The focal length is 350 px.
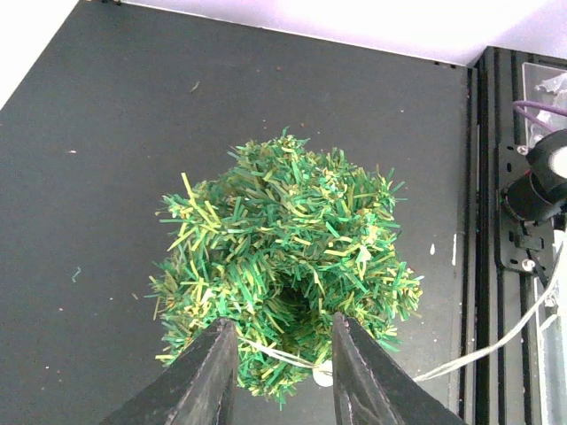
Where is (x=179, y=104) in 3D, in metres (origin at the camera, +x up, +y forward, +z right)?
(0.173, 0.544, -0.165)

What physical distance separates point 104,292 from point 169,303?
0.926 ft

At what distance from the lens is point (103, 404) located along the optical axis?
1.245ft

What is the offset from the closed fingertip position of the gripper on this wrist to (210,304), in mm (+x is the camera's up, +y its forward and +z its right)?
(-10, 75, -37)

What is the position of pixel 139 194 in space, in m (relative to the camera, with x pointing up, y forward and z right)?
(0.029, 0.481, -0.201)

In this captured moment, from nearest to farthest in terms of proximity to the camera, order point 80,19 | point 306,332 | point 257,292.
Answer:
1. point 257,292
2. point 306,332
3. point 80,19

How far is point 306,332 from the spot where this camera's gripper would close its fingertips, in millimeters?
128

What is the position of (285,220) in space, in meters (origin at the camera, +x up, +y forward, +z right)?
(-0.002, 0.168, 0.000)

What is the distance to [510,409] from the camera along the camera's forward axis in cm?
38.8

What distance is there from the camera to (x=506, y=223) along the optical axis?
46.5cm

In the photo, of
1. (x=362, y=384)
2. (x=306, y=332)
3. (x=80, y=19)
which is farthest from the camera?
(x=80, y=19)

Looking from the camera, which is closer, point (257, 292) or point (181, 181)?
point (257, 292)

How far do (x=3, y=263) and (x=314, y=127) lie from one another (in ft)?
1.501

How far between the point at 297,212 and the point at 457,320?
0.368 metres

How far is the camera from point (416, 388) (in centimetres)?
5.8

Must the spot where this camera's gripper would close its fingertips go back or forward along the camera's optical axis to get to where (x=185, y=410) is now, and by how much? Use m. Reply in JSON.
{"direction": "back", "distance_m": 0.043}

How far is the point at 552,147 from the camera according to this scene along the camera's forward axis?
0.376 meters

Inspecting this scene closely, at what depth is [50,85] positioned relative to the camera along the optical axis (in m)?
0.552

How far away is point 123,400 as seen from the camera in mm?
382

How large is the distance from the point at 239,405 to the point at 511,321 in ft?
1.124

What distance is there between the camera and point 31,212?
46.6cm

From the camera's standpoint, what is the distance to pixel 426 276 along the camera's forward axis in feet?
1.465

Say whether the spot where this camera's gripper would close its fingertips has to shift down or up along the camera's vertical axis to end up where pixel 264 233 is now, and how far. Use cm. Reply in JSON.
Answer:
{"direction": "up", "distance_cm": 2.3}

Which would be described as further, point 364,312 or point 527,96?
point 527,96

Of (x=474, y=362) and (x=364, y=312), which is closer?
(x=364, y=312)

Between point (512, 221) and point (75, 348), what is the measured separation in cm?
57.4

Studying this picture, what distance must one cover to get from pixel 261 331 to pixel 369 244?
0.262 feet
